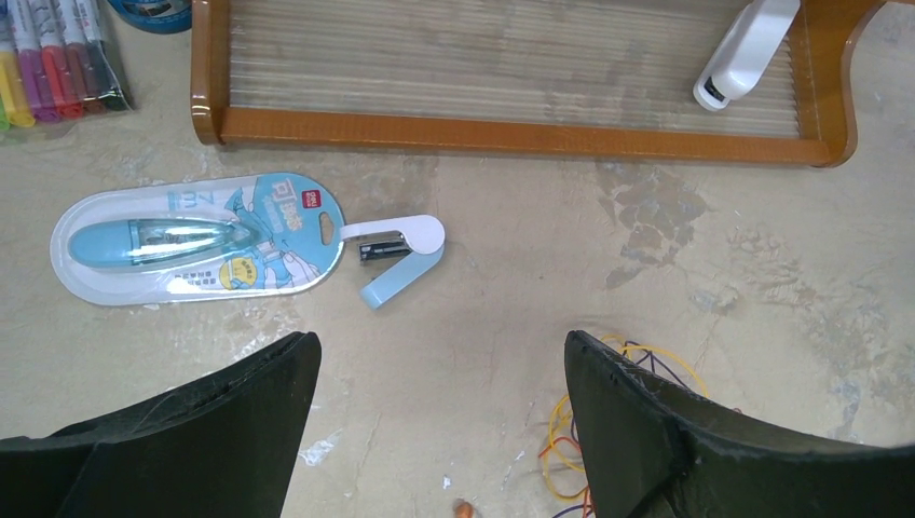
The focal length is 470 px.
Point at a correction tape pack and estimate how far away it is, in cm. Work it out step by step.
Position in the image: (207, 240)
Edges: (52, 237), (444, 241)
Size in the image = sqrt((444 - 52)^2 + (241 - 237)^2) = 392 px
Physical size: about 23.4 cm
Depth = focal length * physical size / size in the image = 470 * 23.4 / 392 = 28.1 cm
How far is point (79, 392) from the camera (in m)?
0.27
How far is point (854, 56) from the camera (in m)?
0.44
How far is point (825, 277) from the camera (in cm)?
40.1
